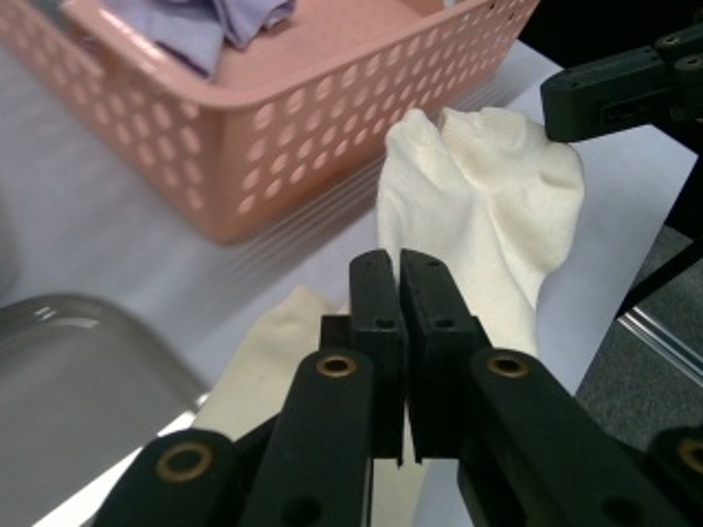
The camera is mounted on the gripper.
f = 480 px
1. how about the surface at column 269, row 383, is it farther than 20 inches from the camera
(Y/N)
N
2. Quick one: depth of the cream sock at column 477, row 207, in inches?
6.8 inches
3. Camera-wise, the surface at column 596, row 398 or the surface at column 179, row 326, which is closer?
the surface at column 179, row 326
4. what depth is the surface at column 157, row 130 at
[inches]
6.8 inches
5. Work out how far the surface at column 576, row 192 is from the camera's viewpoint. [inches]
7.2 inches
6. Depth to the surface at column 262, row 97, please. [inches]
5.5 inches
7. What's the depth of the surface at column 310, row 481 in this frame, in inches?
2.0 inches
8. Find the distance between the surface at column 576, row 192 and the cream sock at column 477, row 207. [inches]
1.6 inches
